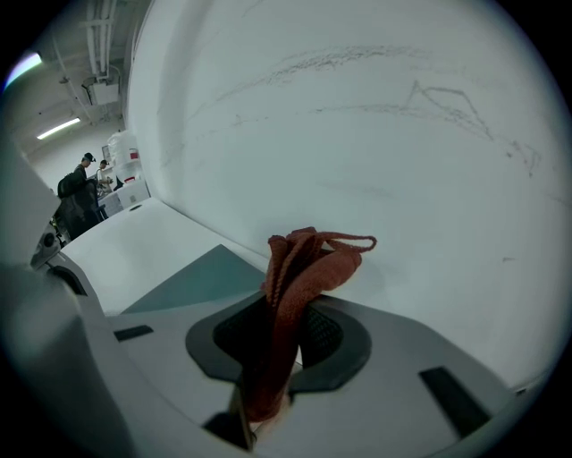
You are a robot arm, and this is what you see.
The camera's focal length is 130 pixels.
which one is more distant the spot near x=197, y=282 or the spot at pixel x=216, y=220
The spot at pixel x=216, y=220

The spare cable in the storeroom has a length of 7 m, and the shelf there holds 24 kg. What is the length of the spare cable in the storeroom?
7 m

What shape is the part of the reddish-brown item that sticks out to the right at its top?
A thin loop

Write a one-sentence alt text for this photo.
A gripper holds a reddish-brown cloth near a scuffed white wall, with people in the background.

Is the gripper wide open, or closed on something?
Closed on something

